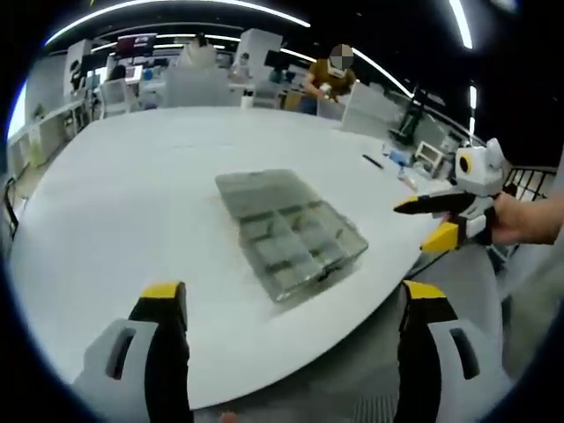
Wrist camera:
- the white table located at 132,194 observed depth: 27 cm
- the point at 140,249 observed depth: 20 cm
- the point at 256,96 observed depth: 260 cm
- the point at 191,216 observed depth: 28 cm
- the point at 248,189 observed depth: 34 cm
